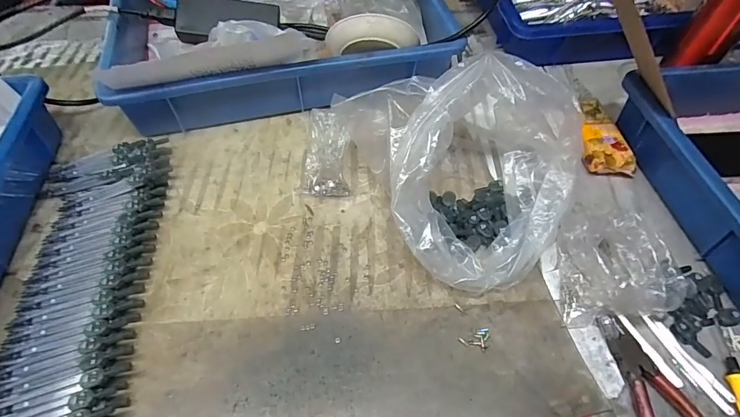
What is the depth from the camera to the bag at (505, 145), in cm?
41.2
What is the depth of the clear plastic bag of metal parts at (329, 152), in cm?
46.3
